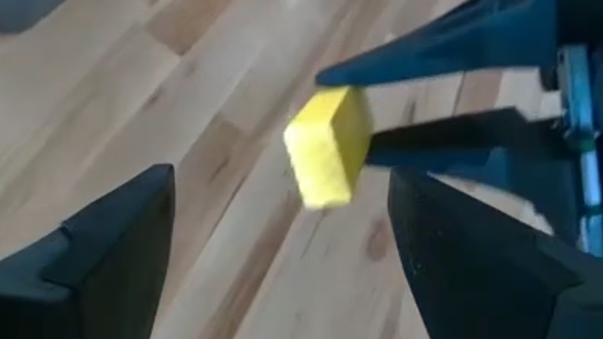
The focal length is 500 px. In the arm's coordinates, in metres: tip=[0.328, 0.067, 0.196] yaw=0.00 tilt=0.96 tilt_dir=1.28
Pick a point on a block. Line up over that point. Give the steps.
Block: at (330, 144)
Where the gripper would land: (117, 322)
Error right in the image ~ 0.020 m
Error up in the image ~ 0.022 m
Image right, in the arm's axes = (cos(yaw), sin(yaw)) = (cos(0.00), sin(0.00)) = (1.000, 0.000)
Image up, in the arm's axes = (-sin(yaw), cos(yaw)) = (0.000, 1.000)
Move = error right * image right + error up * image up = 0.020 * (1.000, 0.000) + 0.022 * (0.000, 1.000) = (0.020, 0.022) m
Target = tip + move = (0.328, 0.067) + (0.020, 0.022) = (0.348, 0.089) m
Distance to move = sqrt(0.020**2 + 0.022**2) = 0.030 m
Already lined up (within 0.02 m)? 0.030 >= 0.02, so no
